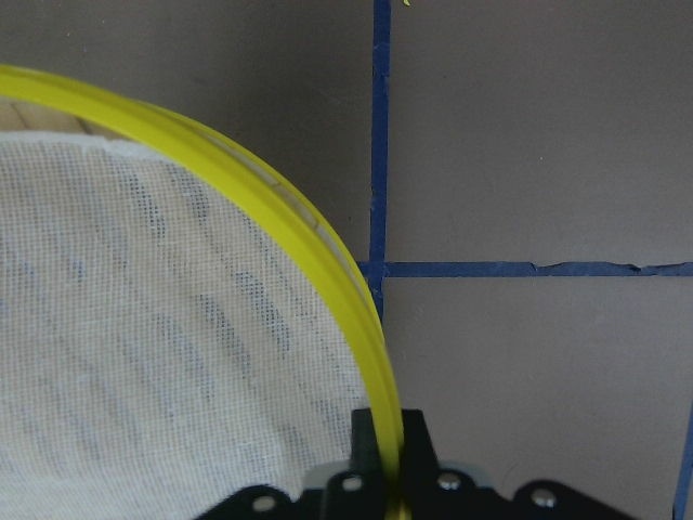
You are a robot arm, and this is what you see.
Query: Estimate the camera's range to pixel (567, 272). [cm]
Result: Approximately 33.0 cm
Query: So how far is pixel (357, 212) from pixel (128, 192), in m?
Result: Approximately 0.182 m
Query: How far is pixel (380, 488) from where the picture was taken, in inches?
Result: Approximately 4.5 in
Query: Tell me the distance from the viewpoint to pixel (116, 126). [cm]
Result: Approximately 11.6 cm
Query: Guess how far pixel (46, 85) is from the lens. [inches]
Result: Approximately 4.5 in
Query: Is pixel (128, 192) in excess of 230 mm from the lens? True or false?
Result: False
